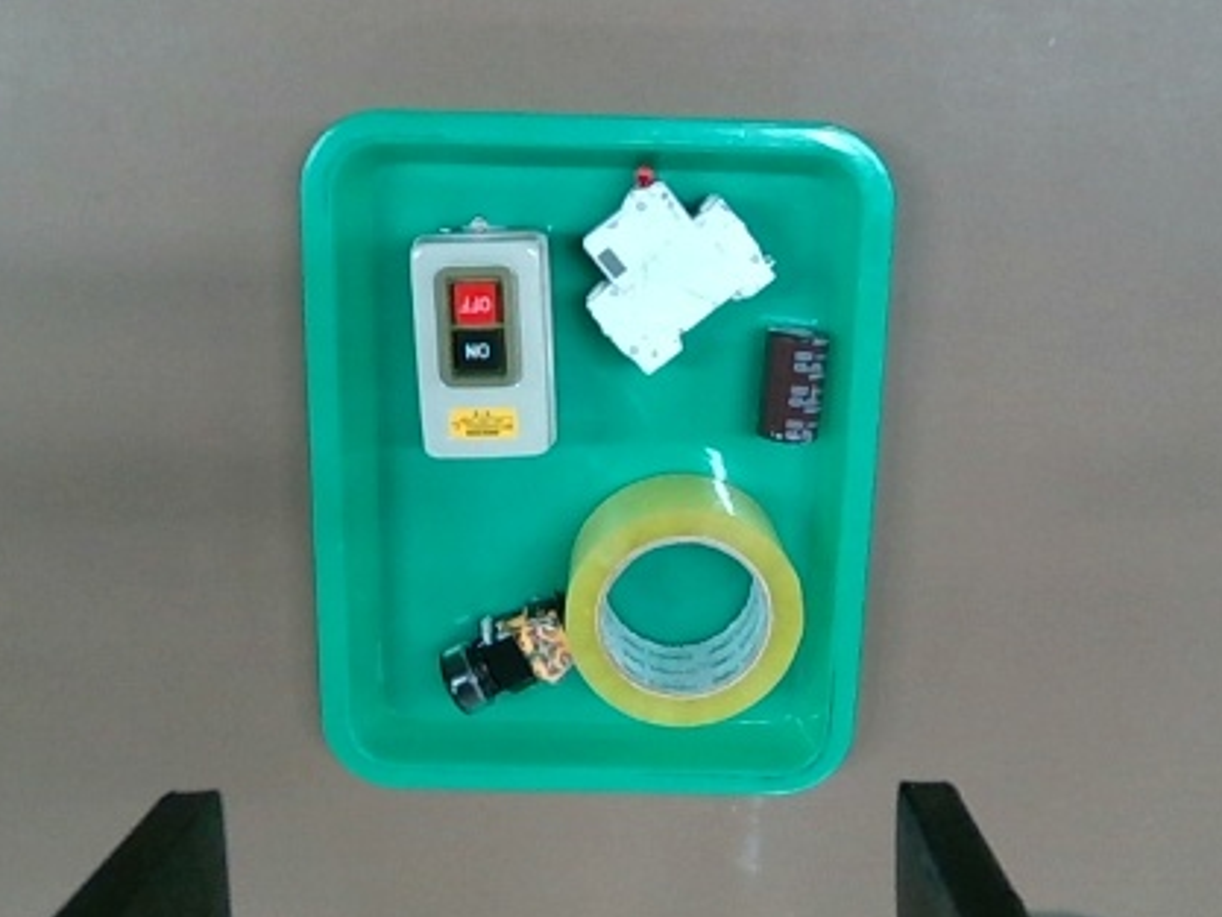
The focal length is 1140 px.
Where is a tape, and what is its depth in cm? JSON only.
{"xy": [704, 681], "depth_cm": 54.5}
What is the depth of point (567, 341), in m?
0.55
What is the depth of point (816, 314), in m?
0.54
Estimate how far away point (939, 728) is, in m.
0.60
